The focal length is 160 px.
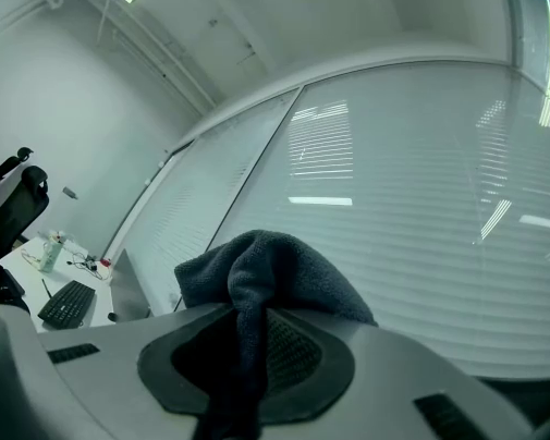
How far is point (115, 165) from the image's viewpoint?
5.366 ft

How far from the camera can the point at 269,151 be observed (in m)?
0.641

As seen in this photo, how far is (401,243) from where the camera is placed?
26.1 centimetres

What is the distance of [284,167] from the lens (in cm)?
53.5

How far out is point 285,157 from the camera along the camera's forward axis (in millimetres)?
564

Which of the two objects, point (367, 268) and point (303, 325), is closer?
point (303, 325)

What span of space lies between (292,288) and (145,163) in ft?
9.441

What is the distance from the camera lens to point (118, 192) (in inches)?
66.93

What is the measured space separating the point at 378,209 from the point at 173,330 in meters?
0.370

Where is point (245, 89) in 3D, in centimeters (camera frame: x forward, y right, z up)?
(193.1, -35.9, 184.1)

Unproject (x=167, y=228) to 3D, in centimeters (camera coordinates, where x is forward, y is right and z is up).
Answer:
(73.9, -55.6, -4.4)

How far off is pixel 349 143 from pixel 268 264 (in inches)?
19.59

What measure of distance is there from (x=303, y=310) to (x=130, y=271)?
94.2cm

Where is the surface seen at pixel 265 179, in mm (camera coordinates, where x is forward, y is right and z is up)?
(550, -32, 139)

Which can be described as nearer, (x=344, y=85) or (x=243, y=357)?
(x=243, y=357)

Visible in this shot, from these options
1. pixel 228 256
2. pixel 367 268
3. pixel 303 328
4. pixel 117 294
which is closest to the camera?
pixel 303 328

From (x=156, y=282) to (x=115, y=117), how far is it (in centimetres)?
277.1

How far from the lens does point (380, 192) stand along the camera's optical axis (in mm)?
331

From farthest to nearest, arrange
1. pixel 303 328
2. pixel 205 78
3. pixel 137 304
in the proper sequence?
1. pixel 205 78
2. pixel 137 304
3. pixel 303 328

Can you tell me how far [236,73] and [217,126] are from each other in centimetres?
136.4

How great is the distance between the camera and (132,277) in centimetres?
57.8

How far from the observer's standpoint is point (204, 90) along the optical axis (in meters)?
2.258

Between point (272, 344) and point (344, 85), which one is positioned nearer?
point (272, 344)
